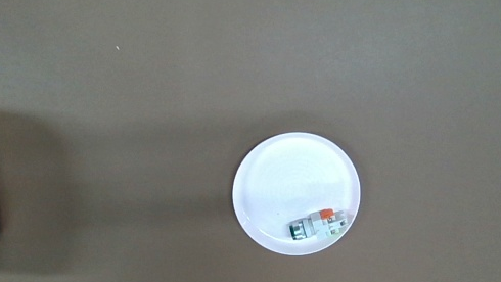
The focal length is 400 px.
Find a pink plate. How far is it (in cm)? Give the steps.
Position in the image: (280, 180)
Endpoints: (232, 194), (360, 194)
Apparent span = 360 - 232 = 128 px
Actual span ≈ 18.7 cm
Depth = focal length · actual span / apparent span = 400 · 18.7 / 128 = 58.4 cm
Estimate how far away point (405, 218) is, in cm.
59.7
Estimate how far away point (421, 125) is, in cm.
55.9
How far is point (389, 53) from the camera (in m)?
0.534
